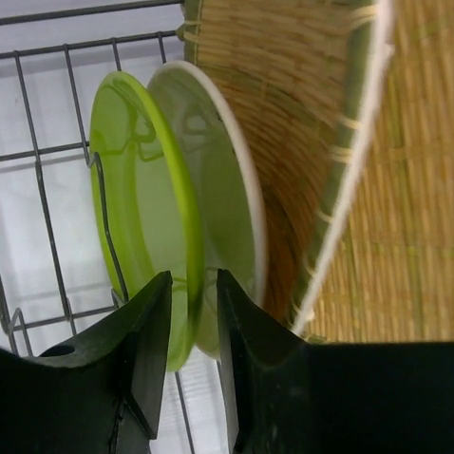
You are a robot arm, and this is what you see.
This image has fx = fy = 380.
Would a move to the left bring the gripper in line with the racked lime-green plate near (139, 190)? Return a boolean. true
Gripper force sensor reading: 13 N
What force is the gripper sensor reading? 13 N
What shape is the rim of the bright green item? Its rim is round.
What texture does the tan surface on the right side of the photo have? A woven, basket-like texture
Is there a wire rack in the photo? Yes, there is a wire rack on the left side.
